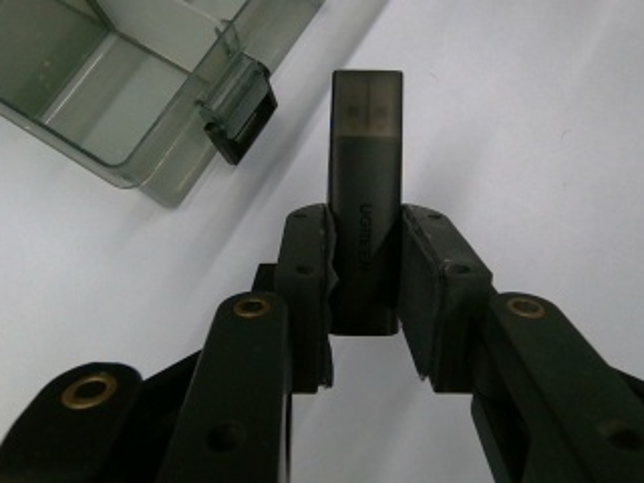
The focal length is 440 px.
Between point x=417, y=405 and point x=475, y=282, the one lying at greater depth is point x=417, y=405.
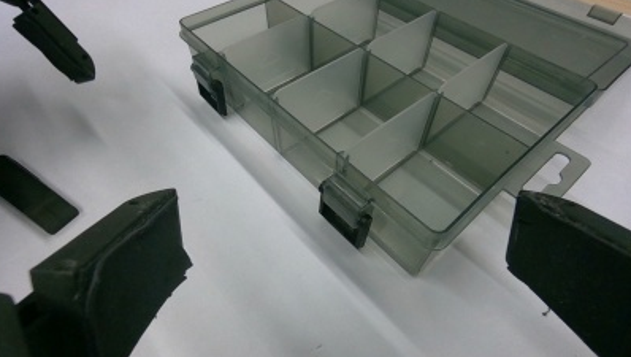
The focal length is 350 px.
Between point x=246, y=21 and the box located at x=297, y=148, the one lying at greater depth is point x=246, y=21.
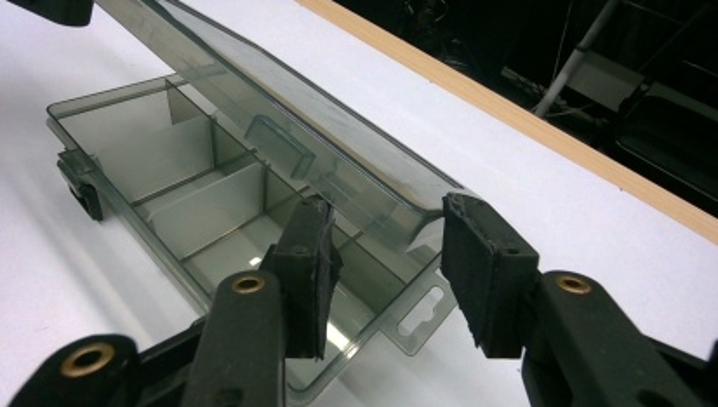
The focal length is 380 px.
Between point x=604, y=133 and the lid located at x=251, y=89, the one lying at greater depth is point x=604, y=133.
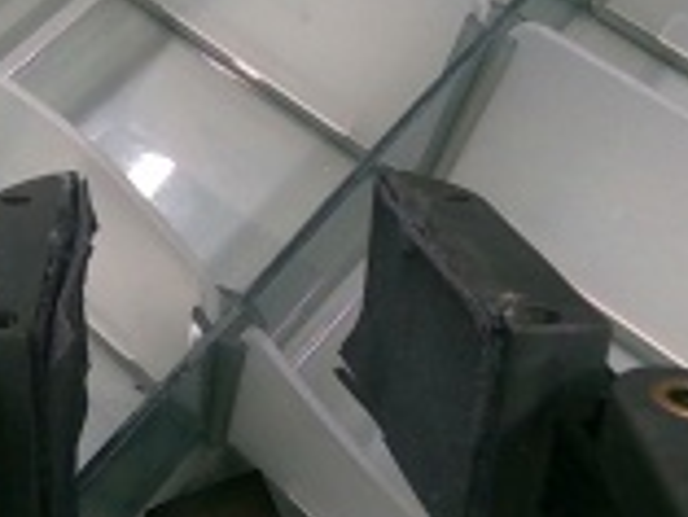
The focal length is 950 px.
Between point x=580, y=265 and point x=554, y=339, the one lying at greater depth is point x=580, y=265.
